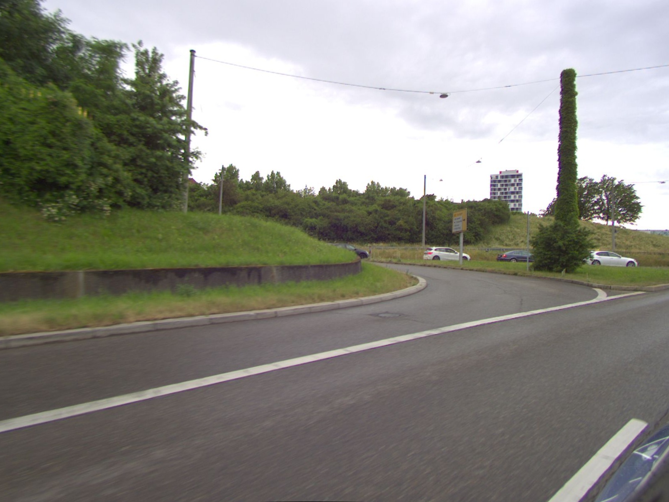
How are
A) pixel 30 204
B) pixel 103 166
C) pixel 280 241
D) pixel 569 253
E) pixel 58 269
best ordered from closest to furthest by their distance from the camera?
pixel 58 269 → pixel 30 204 → pixel 103 166 → pixel 280 241 → pixel 569 253

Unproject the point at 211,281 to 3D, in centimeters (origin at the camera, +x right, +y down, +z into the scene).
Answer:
(-316, 74, 1046)

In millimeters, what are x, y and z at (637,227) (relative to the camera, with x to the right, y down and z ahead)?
(53732, -4062, 76796)

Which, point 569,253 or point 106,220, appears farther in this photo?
point 569,253

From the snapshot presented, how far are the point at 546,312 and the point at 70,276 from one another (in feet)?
34.8

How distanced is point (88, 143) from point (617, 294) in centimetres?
1809

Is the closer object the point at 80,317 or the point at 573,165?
the point at 80,317

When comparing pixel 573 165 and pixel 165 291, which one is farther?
pixel 573 165

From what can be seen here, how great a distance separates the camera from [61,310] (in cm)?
697

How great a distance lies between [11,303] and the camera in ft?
23.3

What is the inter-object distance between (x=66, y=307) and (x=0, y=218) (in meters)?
4.56

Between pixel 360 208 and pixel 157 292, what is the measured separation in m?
61.2

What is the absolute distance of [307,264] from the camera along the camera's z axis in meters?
12.8

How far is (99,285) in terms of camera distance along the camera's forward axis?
340 inches

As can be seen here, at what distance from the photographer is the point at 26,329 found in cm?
614

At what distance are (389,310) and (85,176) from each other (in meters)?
9.49

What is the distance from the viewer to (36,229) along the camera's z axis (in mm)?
9993

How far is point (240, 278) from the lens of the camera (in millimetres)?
11083

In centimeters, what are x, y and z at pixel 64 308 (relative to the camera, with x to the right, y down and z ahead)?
(-477, 98, 709)

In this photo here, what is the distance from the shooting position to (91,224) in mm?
11250

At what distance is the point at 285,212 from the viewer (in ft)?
210

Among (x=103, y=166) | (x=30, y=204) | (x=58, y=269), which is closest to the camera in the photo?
(x=58, y=269)

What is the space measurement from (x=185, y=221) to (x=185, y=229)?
1.89ft
